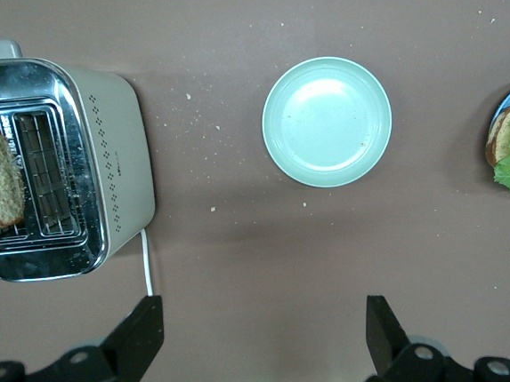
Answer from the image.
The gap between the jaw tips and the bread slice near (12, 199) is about 36.4 centimetres.
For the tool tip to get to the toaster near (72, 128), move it 21.8 centimetres to the left, 9.2 centimetres up and 20.7 centimetres forward.
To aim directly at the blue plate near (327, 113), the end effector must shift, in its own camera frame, up.
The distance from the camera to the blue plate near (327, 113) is 54.1 centimetres.
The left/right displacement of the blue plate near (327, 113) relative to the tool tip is 7.1 centimetres to the right.
